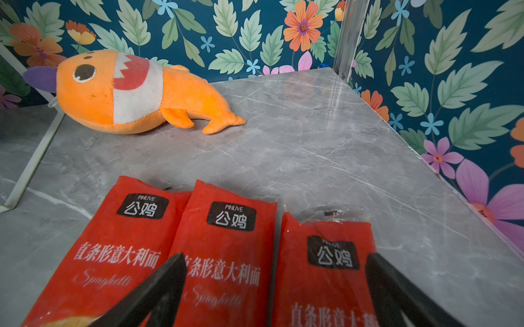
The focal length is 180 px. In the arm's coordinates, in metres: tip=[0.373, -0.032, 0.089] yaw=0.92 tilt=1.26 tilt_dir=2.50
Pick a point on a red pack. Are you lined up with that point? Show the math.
Red pack: pixel (226, 228)
Going straight down, the gripper lands at: (275, 289)
Error right in the picture ≈ -0.040 m
Error up in the picture ≈ 0.039 m
Picture right, in the arm's axes = (cos(yaw), sin(yaw)) = (cos(0.92), sin(0.92)) = (0.606, 0.796)
Picture up, in the arm's axes = (-sin(yaw), cos(yaw)) = (-0.796, 0.606)
Move = error right × picture right + error up × picture up = -0.040 × (0.606, 0.796) + 0.039 × (-0.796, 0.606) = (-0.055, -0.008) m
Goal = tip + move = (0.373, -0.032) + (-0.055, -0.008) = (0.318, -0.040) m
Length of the move = √((-0.055)² + (-0.008)²) = 0.056 m
Lined up (within 0.02 m)? 0.056 ≥ 0.02, so no
